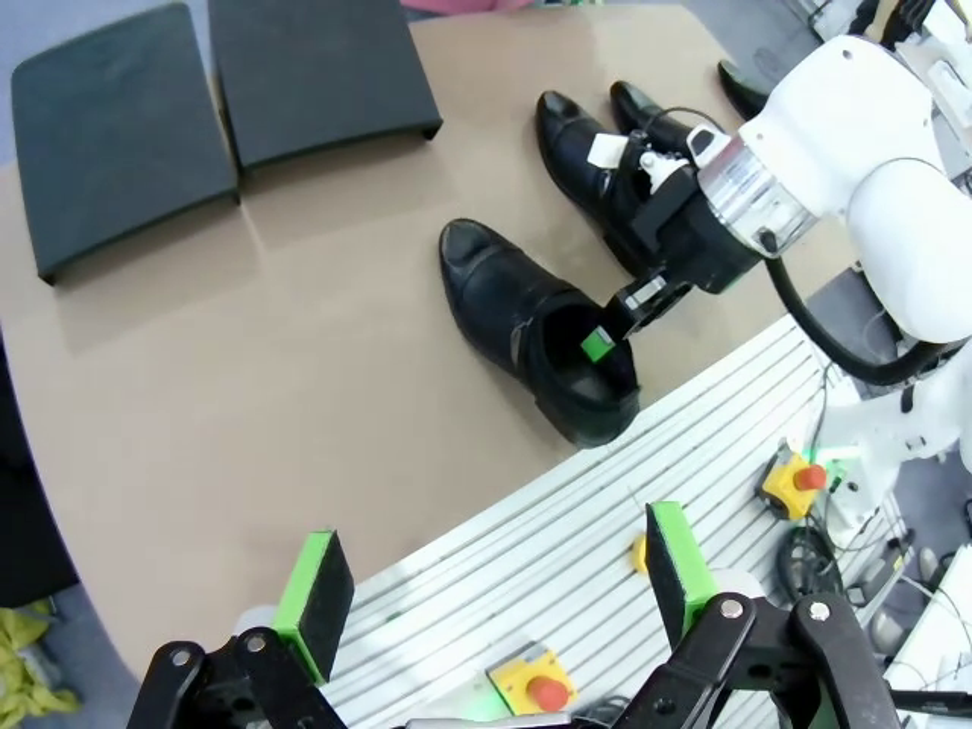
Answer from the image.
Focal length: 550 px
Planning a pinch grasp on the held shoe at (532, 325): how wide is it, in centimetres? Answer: Around 10.1 centimetres across.
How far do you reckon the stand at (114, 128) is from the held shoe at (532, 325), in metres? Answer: I get 0.442 metres.
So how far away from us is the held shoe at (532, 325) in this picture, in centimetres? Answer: 45.8 centimetres from the camera.
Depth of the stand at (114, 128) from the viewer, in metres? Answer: Maybe 0.404 metres.
